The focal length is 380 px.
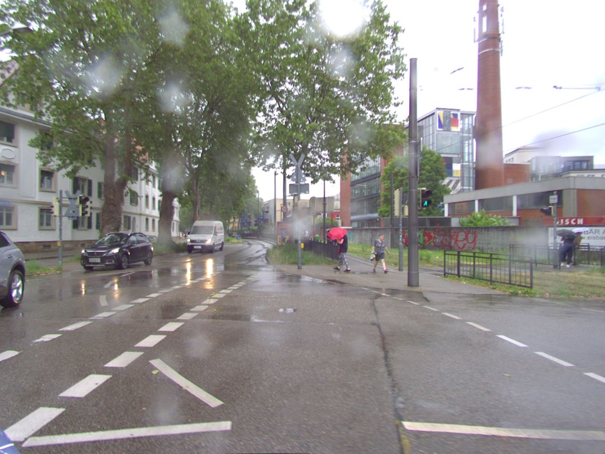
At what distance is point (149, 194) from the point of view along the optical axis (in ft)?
163

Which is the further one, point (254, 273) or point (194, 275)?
point (194, 275)

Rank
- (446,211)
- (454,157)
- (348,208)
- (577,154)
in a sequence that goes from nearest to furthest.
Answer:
1. (577,154)
2. (446,211)
3. (454,157)
4. (348,208)

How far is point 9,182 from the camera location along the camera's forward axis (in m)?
27.0

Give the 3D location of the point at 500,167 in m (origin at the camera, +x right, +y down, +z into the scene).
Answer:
(27.33, -8.08, 54.57)

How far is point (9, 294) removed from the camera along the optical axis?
6903 mm

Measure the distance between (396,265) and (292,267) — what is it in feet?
17.5

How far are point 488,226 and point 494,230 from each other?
0.45 m

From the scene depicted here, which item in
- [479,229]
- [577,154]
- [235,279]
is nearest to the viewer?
[235,279]

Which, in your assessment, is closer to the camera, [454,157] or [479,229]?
[479,229]

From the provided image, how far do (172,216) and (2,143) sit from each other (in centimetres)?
1283

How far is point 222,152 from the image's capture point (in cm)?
3144

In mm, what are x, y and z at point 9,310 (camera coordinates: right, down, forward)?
(-5684, 1568, 6922)

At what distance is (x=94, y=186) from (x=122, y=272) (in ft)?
80.4

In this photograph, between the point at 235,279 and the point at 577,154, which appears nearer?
the point at 235,279

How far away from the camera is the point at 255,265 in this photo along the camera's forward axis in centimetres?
1929

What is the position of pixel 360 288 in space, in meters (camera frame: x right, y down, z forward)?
(1.70, 1.79, 11.47)

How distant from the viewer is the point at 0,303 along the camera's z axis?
22.8 feet

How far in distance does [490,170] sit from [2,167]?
183 feet

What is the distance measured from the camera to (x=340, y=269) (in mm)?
15840

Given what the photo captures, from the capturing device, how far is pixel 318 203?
22.0 m

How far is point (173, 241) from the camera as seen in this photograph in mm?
29328

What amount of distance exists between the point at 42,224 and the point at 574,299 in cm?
3355
